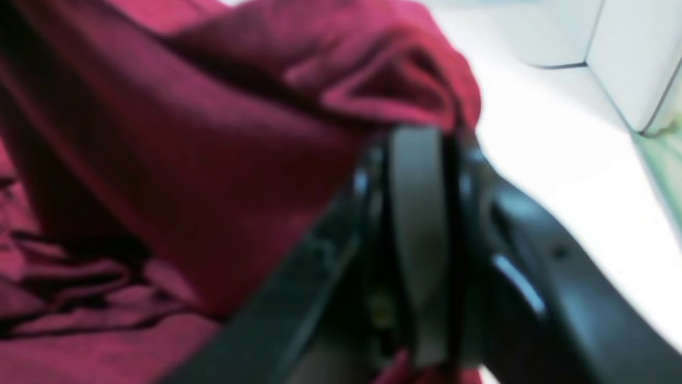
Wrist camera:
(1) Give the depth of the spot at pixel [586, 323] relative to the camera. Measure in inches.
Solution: Approx. 2.5 inches
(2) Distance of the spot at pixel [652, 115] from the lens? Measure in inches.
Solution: Approx. 16.2 inches
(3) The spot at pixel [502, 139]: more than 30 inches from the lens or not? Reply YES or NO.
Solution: NO
